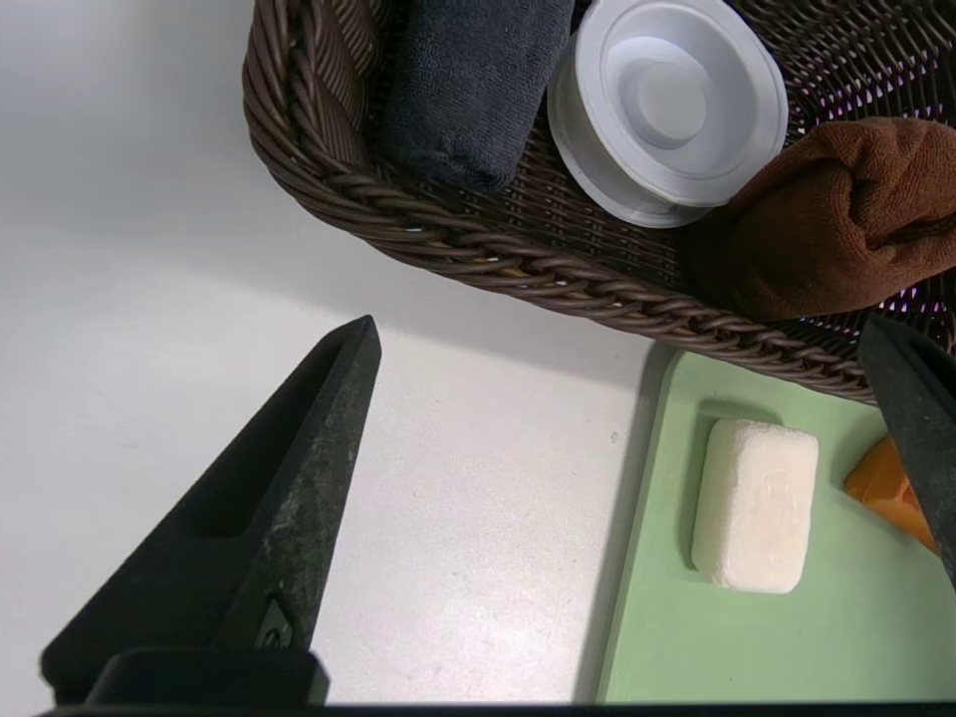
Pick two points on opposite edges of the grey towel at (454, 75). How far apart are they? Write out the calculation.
Actual span ≈ 5.3 cm
Opposite edges: (398, 59), (540, 101)
Span in pixels = √((540 − 398)² + (101 − 59)²) = 148 px
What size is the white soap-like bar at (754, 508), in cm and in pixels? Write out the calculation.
Actual span ≈ 8.3 cm
Opposite edges: (743, 590), (767, 423)
Span in pixels = √((767 − 743)² + (590 − 423)²) = 169 px
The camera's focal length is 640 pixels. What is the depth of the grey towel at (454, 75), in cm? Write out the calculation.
Depth = focal length × actual span / span in pixels = 640 × 5.3 / 148 = 22.9 cm
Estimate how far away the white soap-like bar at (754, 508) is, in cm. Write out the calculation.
Depth = focal length × actual span / span in pixels = 640 × 8.3 / 169 = 31.4 cm
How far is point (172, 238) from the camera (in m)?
0.244
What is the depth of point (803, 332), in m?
0.318
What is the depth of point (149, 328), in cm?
23.9
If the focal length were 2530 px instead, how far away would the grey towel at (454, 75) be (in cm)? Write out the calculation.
Depth = focal length × actual span / span in pixels = 2530 × 5.3 / 148 = 90.6 cm
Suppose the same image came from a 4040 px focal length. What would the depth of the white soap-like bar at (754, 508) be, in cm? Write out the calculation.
Depth = focal length × actual span / span in pixels = 4040 × 8.3 / 169 = 198.4 cm
